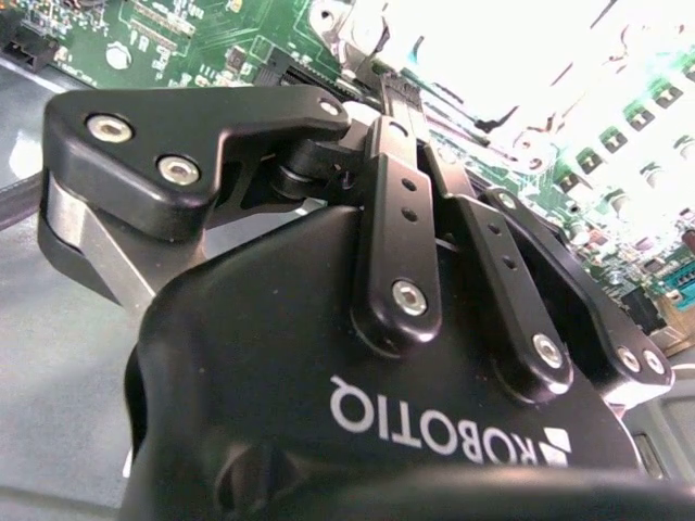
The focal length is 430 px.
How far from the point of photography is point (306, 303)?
64mm

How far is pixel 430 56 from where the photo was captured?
0.442 ft

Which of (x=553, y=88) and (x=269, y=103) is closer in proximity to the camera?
(x=269, y=103)

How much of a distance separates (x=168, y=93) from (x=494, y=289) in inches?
2.81

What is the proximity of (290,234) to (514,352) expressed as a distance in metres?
0.041

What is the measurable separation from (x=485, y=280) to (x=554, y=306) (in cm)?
2.8

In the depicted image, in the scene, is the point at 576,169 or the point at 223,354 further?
the point at 576,169

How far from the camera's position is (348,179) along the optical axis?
0.358ft

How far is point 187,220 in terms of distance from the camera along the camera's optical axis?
2.77 inches

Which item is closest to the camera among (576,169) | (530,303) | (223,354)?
(223,354)

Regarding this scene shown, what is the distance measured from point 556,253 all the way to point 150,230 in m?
0.090

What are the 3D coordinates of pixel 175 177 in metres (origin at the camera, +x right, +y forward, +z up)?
(-0.028, 0.069, 0.013)

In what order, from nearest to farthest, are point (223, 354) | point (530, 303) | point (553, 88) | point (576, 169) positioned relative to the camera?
point (223, 354), point (530, 303), point (553, 88), point (576, 169)

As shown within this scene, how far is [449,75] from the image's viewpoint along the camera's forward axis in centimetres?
13.9

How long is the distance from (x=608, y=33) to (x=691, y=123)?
2.13 inches

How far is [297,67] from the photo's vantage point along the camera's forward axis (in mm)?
141

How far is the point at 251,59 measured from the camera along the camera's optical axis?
0.142 metres

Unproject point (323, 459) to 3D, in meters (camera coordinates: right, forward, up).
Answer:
(-0.003, 0.047, -0.022)

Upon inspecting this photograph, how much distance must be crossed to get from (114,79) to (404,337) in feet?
0.469

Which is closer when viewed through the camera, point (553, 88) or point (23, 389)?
point (23, 389)

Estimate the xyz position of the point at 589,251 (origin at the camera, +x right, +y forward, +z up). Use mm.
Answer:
(112, 198, 4)

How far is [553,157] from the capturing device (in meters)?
0.164

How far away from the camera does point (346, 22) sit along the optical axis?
0.429 ft
